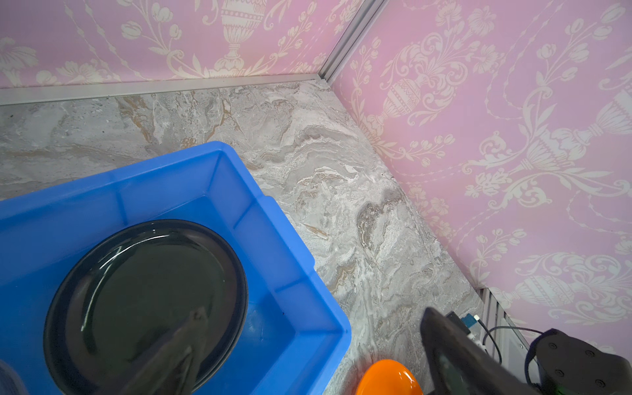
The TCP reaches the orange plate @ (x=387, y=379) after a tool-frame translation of 10.9 cm right, 28.8 cm down and 11.4 cm forward.
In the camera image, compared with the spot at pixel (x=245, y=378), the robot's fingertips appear higher.
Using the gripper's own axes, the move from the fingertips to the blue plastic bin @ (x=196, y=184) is 14.0 cm left, 2.2 cm down and 17.9 cm forward.
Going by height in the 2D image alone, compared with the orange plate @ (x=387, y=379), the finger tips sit higher.
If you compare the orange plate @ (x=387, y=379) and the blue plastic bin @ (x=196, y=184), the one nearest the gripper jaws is the blue plastic bin.
